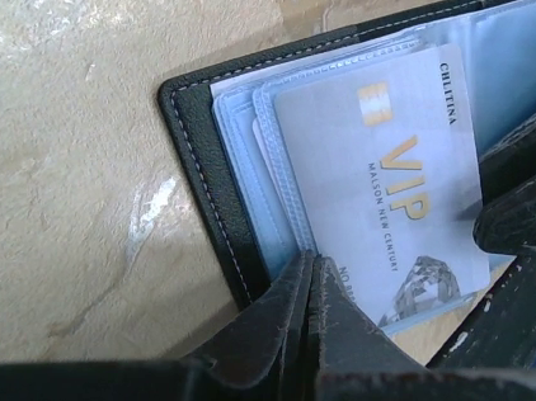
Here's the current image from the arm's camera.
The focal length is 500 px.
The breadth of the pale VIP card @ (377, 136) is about 0.053 m.
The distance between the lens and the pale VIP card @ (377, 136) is 0.137 m.
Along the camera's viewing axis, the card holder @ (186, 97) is 0.121 m out.
